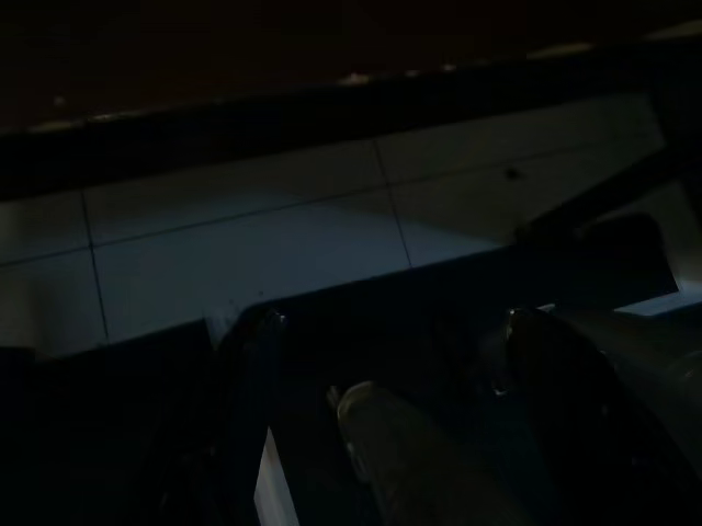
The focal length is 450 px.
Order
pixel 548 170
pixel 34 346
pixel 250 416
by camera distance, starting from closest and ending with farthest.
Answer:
pixel 250 416 < pixel 34 346 < pixel 548 170

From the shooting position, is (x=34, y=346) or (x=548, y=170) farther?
(x=548, y=170)

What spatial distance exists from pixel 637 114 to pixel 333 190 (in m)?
0.78

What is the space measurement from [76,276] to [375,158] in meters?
0.59

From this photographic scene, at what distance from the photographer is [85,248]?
0.77 metres

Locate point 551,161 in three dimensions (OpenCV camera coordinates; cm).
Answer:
(43.9, -22.7, 100.6)

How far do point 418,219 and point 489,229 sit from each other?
15.7cm

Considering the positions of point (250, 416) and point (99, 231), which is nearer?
point (250, 416)

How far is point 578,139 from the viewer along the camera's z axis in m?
1.04

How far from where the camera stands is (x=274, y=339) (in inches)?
3.89

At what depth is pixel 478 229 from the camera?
0.93 metres

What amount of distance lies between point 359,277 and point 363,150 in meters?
0.27

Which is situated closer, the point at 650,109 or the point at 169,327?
the point at 169,327

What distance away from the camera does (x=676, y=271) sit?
1008 millimetres

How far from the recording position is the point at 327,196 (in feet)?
2.90

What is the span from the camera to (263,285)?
81.6 centimetres

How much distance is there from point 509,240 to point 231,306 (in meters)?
0.58

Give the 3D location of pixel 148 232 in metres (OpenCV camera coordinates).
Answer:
(-0.373, -0.052, 0.798)

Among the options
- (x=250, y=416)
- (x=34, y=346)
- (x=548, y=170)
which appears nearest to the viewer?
(x=250, y=416)

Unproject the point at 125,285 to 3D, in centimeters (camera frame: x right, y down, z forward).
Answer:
(-40.1, 4.1, 77.1)

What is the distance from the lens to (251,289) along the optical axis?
81.0cm

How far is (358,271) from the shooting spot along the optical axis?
859 millimetres

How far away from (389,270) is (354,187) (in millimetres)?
180
